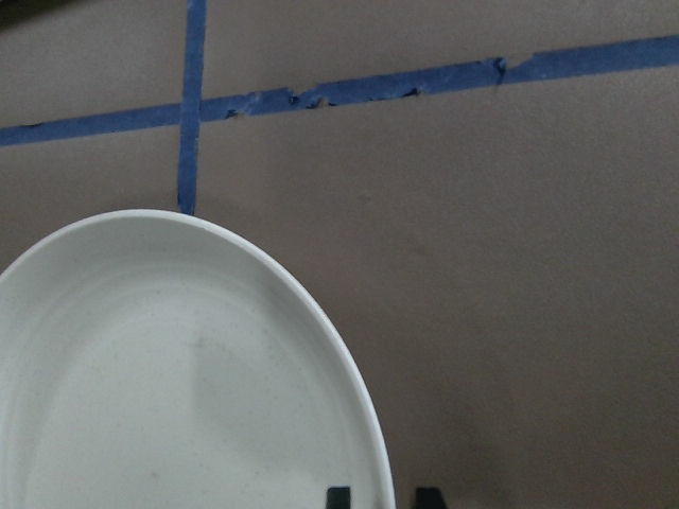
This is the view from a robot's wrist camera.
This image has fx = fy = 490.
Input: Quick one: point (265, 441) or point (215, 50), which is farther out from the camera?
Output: point (215, 50)
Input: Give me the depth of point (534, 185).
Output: ~0.158 m
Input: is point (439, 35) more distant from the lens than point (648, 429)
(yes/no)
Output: yes
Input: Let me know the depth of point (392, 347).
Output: ~0.168 m
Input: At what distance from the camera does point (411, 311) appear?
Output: ~0.168 m
